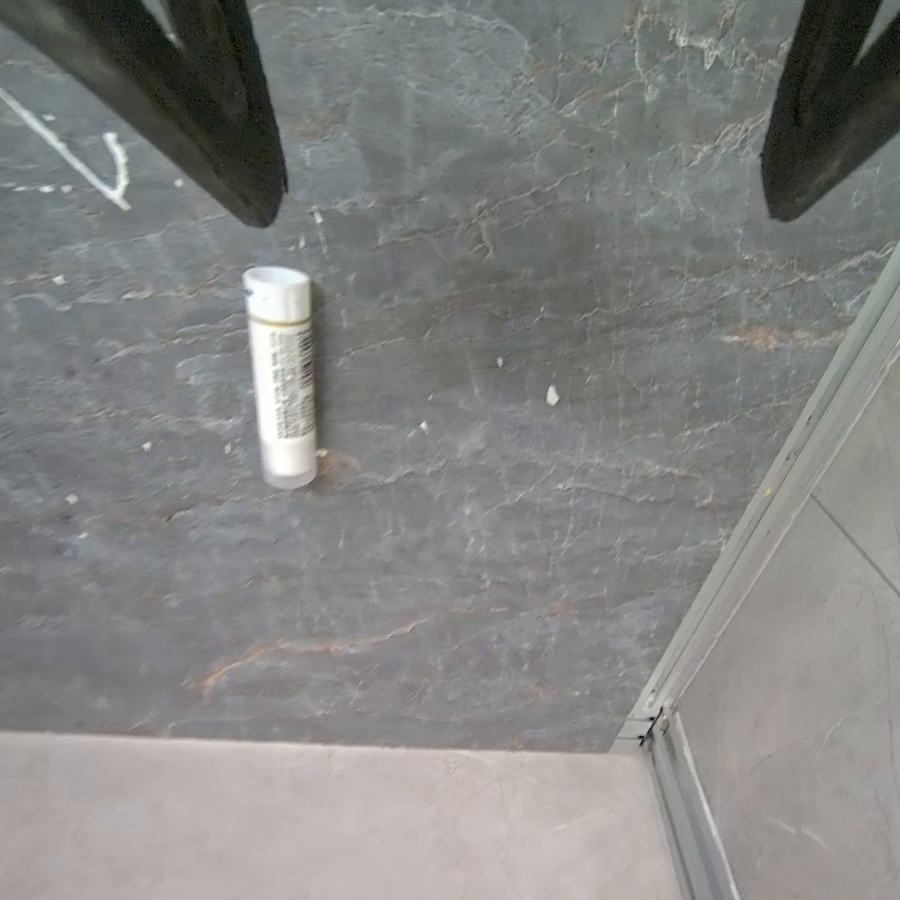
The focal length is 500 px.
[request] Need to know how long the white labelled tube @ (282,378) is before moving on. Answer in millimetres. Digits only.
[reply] 101
